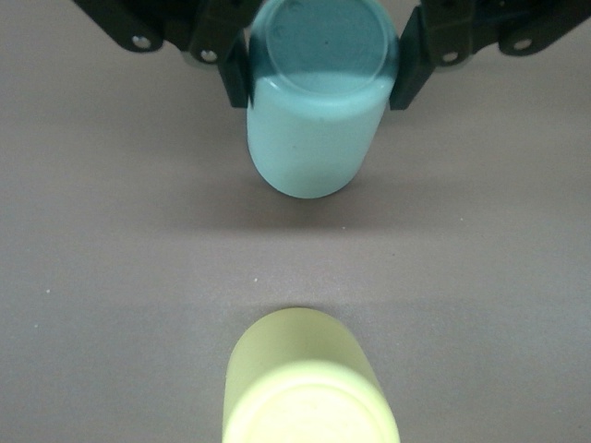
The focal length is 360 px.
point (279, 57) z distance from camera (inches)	5
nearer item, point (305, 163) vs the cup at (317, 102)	cup at (317, 102)
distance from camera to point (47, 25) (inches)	8
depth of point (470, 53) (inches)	4
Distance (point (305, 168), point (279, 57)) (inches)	2
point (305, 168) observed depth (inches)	7
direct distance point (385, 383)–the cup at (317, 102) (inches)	6
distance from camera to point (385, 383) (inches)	8
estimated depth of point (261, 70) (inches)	5
